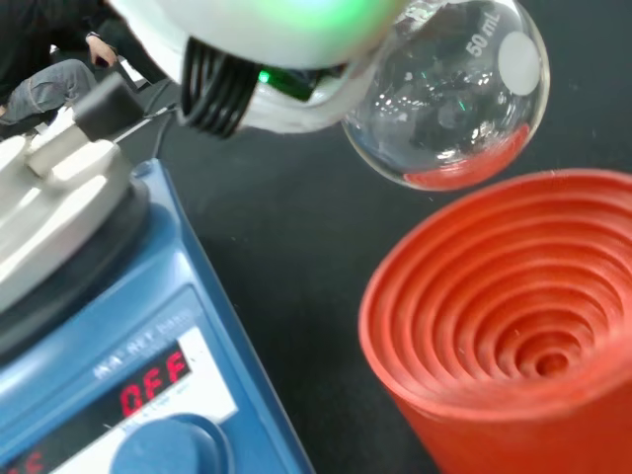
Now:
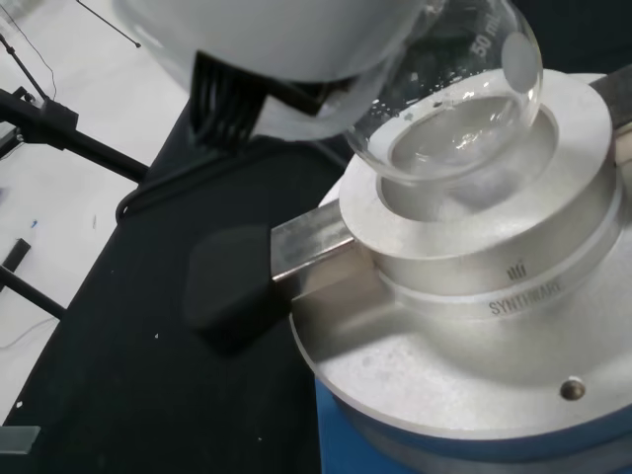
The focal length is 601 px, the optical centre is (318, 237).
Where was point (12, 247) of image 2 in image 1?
out of view
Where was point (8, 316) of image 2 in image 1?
out of view
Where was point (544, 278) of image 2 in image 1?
out of view
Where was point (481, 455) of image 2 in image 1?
out of view
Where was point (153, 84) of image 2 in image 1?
out of view
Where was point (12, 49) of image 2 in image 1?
out of view
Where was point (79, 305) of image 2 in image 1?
out of view
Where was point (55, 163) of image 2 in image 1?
out of view
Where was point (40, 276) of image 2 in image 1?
out of view
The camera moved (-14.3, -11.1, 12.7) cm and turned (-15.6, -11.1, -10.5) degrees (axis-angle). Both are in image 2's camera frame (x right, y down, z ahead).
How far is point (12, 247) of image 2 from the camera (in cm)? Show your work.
Same point in image 1: out of view, so can't triangulate
Estimated depth: about 222.3 cm
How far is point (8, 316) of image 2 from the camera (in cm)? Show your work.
Same point in image 1: out of view, so can't triangulate
Estimated depth: about 191.7 cm
